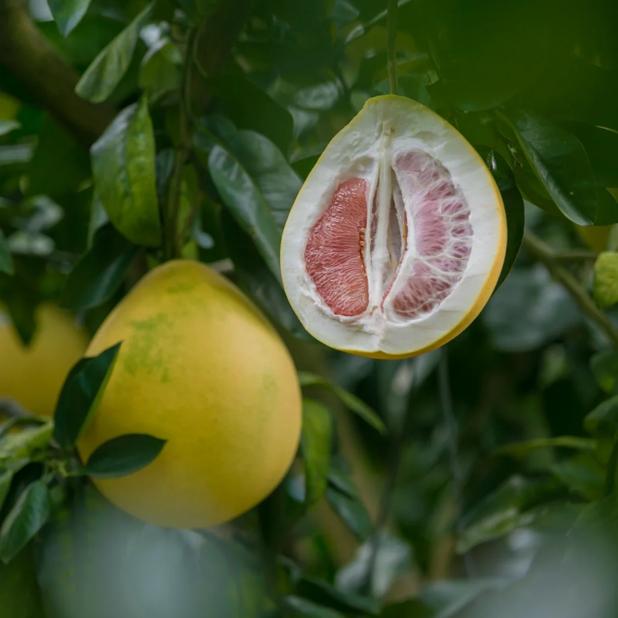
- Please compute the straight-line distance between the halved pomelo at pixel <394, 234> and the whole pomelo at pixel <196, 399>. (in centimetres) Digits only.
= 20.5
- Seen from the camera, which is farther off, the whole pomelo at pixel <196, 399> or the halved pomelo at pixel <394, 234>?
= whole pomelo
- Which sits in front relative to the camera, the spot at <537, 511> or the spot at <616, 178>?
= spot at <616, 178>
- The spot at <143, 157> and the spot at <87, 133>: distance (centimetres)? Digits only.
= 24.1
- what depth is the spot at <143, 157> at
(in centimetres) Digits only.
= 82.3
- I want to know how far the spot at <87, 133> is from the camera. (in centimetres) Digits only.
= 104.3
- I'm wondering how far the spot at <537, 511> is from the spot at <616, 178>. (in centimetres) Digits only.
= 42.2
